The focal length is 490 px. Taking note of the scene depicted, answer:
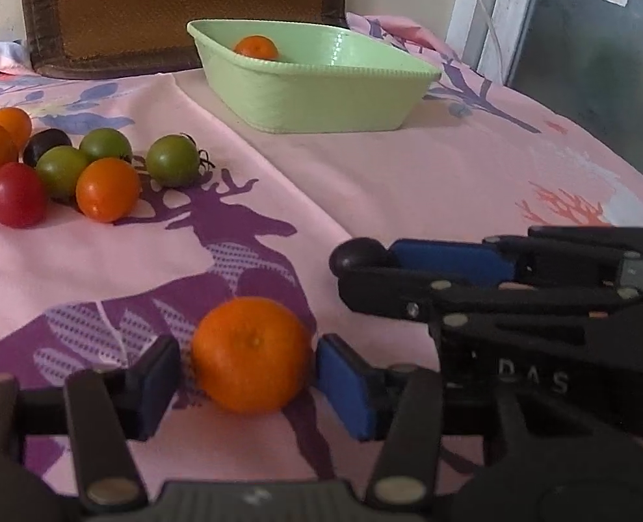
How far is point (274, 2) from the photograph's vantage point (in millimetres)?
519

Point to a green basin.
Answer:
(309,99)

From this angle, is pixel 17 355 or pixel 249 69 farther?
pixel 249 69

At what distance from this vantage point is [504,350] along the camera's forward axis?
4.54 inches

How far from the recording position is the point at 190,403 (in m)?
0.15

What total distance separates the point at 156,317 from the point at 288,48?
0.35 meters

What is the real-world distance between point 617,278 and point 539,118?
16.86 inches

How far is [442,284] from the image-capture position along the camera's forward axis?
0.16 m

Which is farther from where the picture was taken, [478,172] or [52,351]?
[478,172]

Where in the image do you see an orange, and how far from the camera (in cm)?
[252, 353], 13.8 cm

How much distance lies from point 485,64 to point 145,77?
0.56m

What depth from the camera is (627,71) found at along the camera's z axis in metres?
0.53

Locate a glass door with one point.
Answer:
(634, 14)

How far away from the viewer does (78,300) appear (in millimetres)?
172

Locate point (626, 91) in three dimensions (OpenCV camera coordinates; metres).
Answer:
(0.433, -0.222, 0.547)

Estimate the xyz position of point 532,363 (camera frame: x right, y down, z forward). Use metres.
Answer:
(0.053, 0.025, 0.110)

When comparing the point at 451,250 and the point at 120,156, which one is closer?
the point at 451,250

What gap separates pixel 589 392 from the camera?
101 mm

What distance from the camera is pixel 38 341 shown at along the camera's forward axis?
15.2 centimetres

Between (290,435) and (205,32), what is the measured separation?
0.36m
